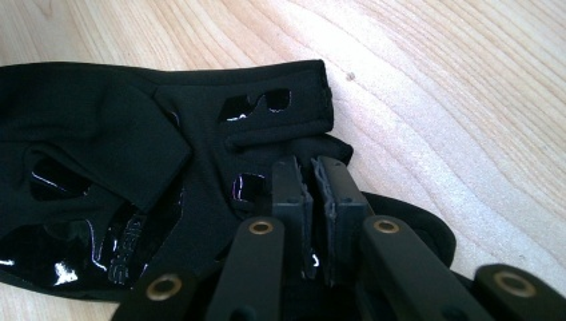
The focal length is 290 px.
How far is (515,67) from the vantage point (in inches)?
4.65

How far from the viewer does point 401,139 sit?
0.385ft

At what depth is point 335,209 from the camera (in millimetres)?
74

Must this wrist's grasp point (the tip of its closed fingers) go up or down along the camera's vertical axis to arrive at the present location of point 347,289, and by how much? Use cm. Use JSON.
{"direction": "down", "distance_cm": 2.8}

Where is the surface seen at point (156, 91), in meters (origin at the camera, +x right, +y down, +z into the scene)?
(-0.049, -0.027, 0.114)

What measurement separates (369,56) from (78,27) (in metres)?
0.157

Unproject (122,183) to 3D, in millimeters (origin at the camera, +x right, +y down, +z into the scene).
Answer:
(-54, 8, 96)

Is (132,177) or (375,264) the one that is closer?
(375,264)

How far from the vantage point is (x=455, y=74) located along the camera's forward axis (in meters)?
0.121

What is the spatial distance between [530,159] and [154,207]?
137mm

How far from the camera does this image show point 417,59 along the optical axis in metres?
0.125

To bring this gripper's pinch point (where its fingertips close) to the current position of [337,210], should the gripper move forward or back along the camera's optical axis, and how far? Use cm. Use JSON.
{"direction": "back", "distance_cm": 3.9}

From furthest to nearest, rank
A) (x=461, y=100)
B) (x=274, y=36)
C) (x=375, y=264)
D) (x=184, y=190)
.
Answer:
(x=274, y=36) > (x=461, y=100) > (x=184, y=190) > (x=375, y=264)

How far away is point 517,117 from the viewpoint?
11.3 cm

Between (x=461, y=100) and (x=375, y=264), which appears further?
(x=461, y=100)

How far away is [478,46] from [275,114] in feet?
0.312

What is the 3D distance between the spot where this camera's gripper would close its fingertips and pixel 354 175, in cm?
2.0

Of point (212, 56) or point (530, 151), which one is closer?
point (530, 151)

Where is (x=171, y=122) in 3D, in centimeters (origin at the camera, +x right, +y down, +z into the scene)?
(-4.0, -1.4, 10.5)

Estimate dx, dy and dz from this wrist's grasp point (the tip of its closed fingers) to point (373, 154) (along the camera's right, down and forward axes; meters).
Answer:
(0.028, -0.009, 0.005)

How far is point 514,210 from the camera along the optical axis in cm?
10.5

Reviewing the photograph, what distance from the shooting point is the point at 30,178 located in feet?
0.326

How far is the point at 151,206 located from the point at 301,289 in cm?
5.3

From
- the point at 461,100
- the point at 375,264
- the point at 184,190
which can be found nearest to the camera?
the point at 375,264

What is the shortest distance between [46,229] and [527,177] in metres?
0.171

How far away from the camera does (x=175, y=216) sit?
0.093 metres

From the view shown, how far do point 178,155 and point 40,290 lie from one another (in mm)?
65
